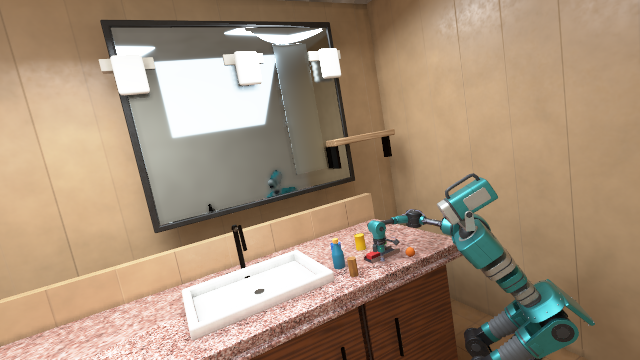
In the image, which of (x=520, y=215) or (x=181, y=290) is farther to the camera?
(x=520, y=215)

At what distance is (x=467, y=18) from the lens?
6.721 ft

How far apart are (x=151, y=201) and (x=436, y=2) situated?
2351 millimetres

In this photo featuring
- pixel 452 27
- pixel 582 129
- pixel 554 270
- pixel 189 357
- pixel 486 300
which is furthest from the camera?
pixel 486 300

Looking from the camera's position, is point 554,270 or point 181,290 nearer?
point 181,290

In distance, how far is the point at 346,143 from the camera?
2416 mm

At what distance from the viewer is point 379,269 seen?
1.595 m

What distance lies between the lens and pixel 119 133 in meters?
2.006

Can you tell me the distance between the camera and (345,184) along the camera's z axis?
9.233 feet

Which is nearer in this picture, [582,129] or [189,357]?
[189,357]

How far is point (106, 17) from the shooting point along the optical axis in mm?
1951

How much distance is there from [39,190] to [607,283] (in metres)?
3.245

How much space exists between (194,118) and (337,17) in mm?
1557

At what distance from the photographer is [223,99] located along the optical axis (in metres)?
2.110

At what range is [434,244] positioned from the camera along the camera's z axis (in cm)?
178.5

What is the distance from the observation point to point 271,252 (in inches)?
83.18

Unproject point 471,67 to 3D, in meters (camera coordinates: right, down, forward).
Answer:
(1.019, -0.756, 2.098)

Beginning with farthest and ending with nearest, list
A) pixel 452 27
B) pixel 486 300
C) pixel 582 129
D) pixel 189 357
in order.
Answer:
pixel 486 300, pixel 452 27, pixel 582 129, pixel 189 357

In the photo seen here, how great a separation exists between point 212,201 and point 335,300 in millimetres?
1133

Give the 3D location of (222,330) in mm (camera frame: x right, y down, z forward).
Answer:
(-405, 625, 1296)

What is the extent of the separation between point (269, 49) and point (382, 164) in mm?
1457

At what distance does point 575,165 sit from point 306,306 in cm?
161.7

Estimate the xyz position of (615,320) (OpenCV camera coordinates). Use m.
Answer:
(1.603, 0.762, 1.693)
